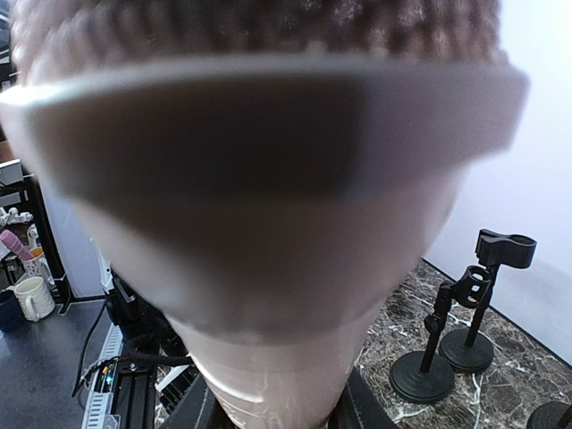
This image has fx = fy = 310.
> Next: pixel (x=404, y=385) or pixel (x=329, y=331), which is closer to the camera? Tell me briefly.
Pixel (x=329, y=331), I think.
> Next: pixel (x=390, y=234) or pixel (x=484, y=285), which is closer to the camera? Tell me briefly.
Pixel (x=390, y=234), I think.
> Next: pixel (x=525, y=366) or pixel (x=58, y=361), which is closer to the camera? Tell me briefly.
Pixel (x=525, y=366), I think.
> Quick one: depth of pixel (x=278, y=298)? Answer in a sentence.
Pixel (x=278, y=298) sits about 5.0 cm away.
> How far is pixel (x=329, y=331) to pixel (x=484, y=285)? Answer in a sentence.
I get 38.5 cm.
